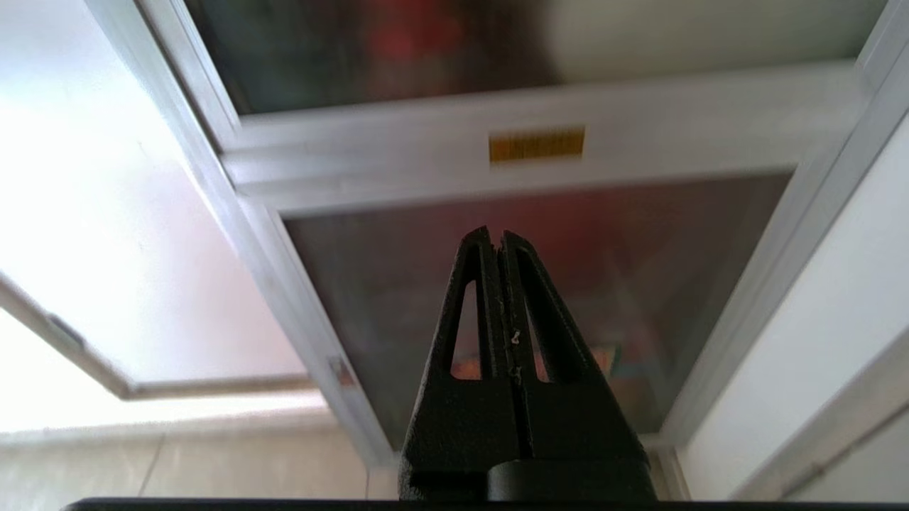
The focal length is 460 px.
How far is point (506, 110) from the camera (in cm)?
42.5
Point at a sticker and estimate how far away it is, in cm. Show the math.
Pixel: (557, 143)
Endpoints: (489, 148), (583, 142)
Apparent size = sqrt((583 - 489)**2 + (148 - 142)**2) = 94 px
Physical size ~ 9.0 cm
Depth = focal length * physical size / apparent size = 460 * 9.0 / 94 = 44.0 cm
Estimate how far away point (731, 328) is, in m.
0.653
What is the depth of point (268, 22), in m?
0.373
